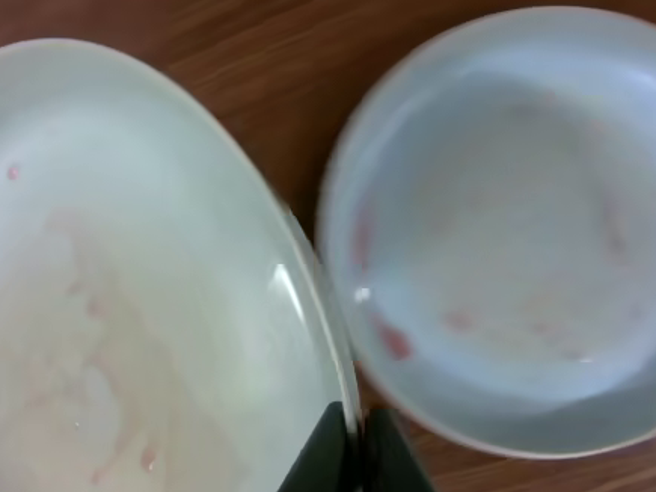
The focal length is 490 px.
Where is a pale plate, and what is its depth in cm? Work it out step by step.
Position in the image: (558, 221)
Edge pixels: (487, 18), (634, 442)
Size in pixels = √((634 − 487)² + (442 − 18)²) = 449 px
Actual size ≈ 18.7 cm
Depth = focal length × actual size ÷ size in pixels = 490 × 18.7 ÷ 449 = 20.4 cm
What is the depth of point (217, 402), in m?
0.12
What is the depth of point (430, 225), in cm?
22.8
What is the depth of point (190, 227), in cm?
11.3
